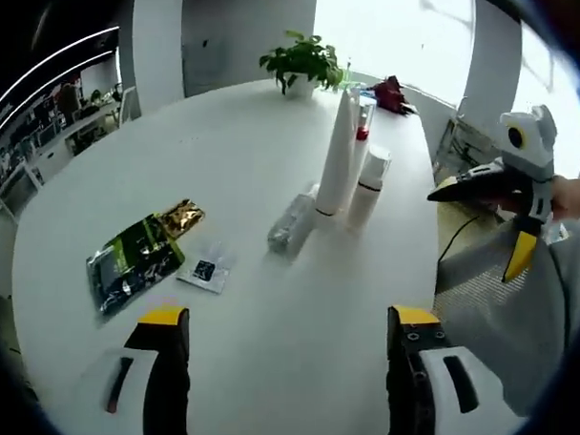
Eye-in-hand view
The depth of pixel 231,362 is 15.0 centimetres.
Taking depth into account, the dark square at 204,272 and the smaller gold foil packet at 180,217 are 10.5 centimetres apart.
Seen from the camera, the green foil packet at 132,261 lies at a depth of 20.7 centimetres.
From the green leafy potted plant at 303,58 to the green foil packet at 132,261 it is 91.7 centimetres.
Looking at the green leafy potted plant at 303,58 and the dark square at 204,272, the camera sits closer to the dark square.
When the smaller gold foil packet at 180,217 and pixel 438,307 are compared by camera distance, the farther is the smaller gold foil packet at 180,217.
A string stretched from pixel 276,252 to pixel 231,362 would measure 13.9 centimetres.
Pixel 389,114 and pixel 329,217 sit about 88.6 centimetres from each other.
